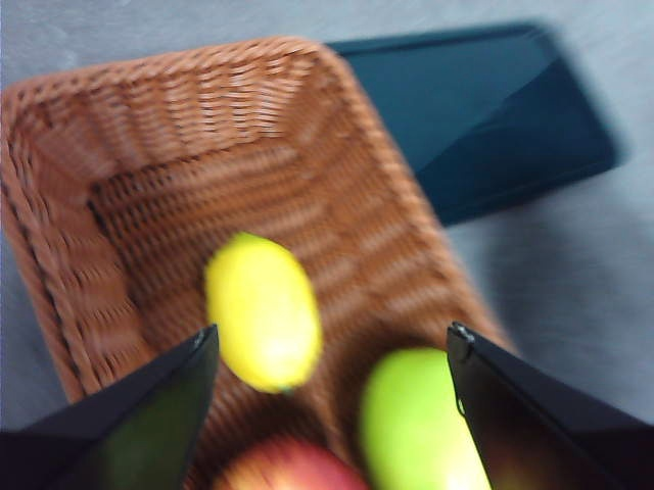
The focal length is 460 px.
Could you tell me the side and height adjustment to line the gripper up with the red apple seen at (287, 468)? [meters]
0.019 meters to the left and 0.080 meters down.

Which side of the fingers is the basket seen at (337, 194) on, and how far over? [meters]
0.002 meters to the right.

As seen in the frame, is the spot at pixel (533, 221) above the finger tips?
Yes.

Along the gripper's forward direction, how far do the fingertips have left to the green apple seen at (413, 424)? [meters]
0.053 meters.

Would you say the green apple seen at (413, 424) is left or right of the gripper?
Right.

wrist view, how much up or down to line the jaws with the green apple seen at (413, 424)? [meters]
0.077 meters down.

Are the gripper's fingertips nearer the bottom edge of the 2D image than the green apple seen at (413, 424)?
No.

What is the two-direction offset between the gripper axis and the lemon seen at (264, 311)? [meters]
0.034 meters to the left and 0.035 meters down.

